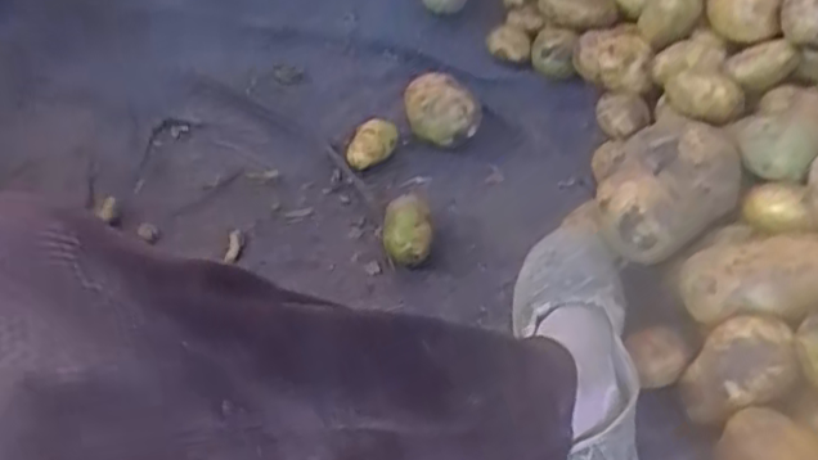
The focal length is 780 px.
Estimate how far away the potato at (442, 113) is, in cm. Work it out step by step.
Edge pixels: (405, 108), (481, 108)
Actual span ≈ 8.6 cm
Apparent span = 481 − 405 = 76 px
Depth = focal length × actual span / apparent span = 780 × 8.6 / 76 = 88.3 cm
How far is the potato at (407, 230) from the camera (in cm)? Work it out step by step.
Edge pixels: (411, 192), (411, 266)
Actual span ≈ 7.1 cm
Apparent span = 266 − 192 = 74 px
Depth = focal length × actual span / apparent span = 780 × 7.1 / 74 = 74.8 cm
